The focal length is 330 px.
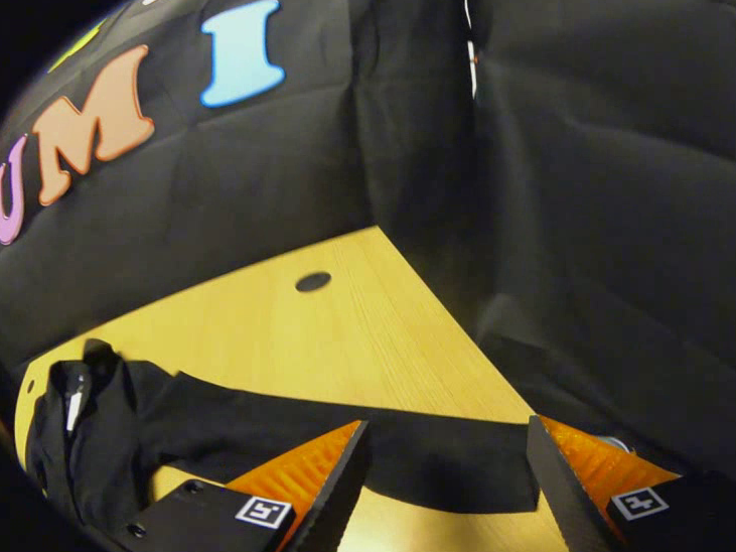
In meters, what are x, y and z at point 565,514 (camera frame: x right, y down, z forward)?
(0.058, 0.085, 0.064)

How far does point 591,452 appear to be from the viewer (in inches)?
3.14

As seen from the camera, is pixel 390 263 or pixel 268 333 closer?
pixel 268 333

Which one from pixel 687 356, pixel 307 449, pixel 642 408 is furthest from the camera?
pixel 642 408

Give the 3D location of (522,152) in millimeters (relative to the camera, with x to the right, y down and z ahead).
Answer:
(309, -312, 612)

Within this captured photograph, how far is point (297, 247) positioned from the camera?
67.6 centimetres

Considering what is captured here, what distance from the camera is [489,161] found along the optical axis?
0.714 metres

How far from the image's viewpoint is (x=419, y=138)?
658 mm

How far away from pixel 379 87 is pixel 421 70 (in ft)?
0.357

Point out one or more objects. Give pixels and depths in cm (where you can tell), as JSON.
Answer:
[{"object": "worktop", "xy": [305, 334], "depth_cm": 35.0}, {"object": "cloth wall", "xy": [656, 224], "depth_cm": 38.8}, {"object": "garment", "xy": [93, 427]}]

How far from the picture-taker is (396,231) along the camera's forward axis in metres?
0.738

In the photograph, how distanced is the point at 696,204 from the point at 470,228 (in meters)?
0.551

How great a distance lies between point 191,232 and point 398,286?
45.9cm

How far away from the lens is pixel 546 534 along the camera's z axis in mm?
108

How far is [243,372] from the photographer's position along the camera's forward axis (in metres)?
0.311

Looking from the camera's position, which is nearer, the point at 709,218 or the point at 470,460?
the point at 470,460

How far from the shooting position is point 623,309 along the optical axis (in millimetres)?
519

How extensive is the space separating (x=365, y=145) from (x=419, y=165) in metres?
0.131
